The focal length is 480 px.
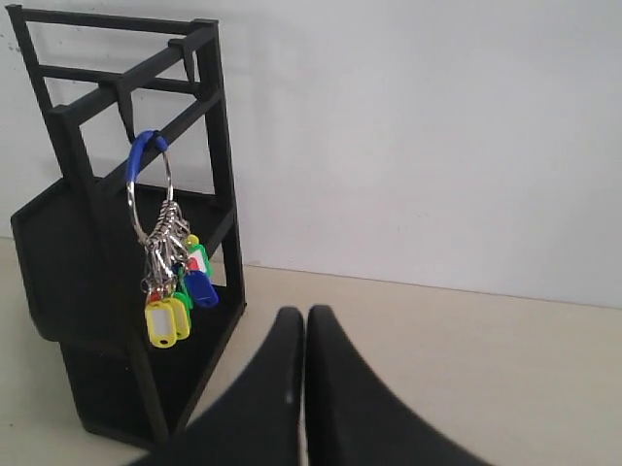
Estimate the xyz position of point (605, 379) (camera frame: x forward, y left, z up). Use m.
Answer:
(0.584, -0.358, -0.201)

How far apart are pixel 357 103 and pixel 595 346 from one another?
43.9cm

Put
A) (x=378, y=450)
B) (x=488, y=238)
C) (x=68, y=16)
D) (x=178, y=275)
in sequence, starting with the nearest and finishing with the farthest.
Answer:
1. (x=378, y=450)
2. (x=178, y=275)
3. (x=68, y=16)
4. (x=488, y=238)

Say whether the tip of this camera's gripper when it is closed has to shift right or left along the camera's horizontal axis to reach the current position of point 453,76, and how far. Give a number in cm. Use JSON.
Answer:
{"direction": "right", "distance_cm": 15.9}

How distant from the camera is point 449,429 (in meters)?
0.530

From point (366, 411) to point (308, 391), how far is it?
0.093ft

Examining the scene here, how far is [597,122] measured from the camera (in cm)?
53.2

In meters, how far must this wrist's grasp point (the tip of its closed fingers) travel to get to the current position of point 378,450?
0.059

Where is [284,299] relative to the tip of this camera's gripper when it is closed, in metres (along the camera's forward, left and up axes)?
(0.573, 0.036, -0.093)

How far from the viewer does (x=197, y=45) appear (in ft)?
1.371

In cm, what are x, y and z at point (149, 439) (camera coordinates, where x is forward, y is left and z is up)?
(50.2, 16.7, -23.5)

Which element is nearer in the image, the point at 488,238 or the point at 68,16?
the point at 68,16

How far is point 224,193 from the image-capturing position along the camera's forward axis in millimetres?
551

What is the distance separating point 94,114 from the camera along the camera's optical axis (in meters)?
0.304

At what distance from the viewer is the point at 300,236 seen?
2.295 feet

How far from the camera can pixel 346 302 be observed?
687 mm

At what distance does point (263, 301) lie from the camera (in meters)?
0.690

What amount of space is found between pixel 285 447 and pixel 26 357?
2.183ft

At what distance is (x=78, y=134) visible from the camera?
0.962 feet

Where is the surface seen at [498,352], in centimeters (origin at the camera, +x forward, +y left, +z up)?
(61.5, -24.0, -17.8)

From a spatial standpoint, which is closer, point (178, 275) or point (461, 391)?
point (178, 275)

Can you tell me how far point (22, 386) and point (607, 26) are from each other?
0.750 m

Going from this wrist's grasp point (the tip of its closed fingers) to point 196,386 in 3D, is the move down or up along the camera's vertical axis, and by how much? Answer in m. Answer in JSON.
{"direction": "down", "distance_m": 0.167}

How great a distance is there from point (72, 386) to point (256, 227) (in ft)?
0.992

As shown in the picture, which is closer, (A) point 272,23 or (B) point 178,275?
(B) point 178,275

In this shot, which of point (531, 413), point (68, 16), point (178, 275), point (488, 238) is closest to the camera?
point (178, 275)

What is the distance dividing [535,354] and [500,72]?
355mm
